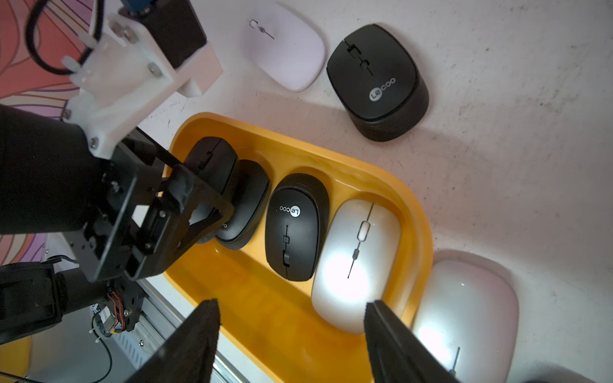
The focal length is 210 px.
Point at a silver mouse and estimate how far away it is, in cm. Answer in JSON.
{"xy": [358, 266], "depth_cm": 17.7}
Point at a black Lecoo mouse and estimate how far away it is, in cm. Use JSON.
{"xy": [291, 228], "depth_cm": 20.0}
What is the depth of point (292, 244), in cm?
20.2
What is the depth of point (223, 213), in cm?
19.6
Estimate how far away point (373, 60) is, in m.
0.175
